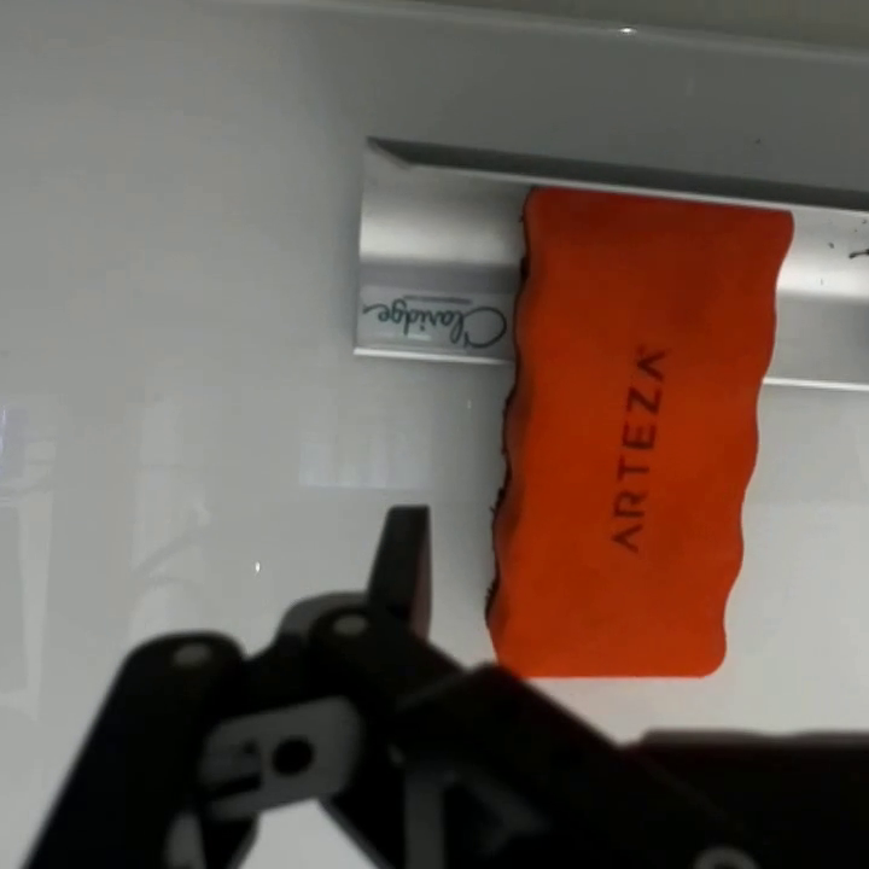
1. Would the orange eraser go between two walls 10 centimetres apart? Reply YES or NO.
YES
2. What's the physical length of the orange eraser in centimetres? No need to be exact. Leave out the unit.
11
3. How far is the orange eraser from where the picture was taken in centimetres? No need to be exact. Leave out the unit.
19
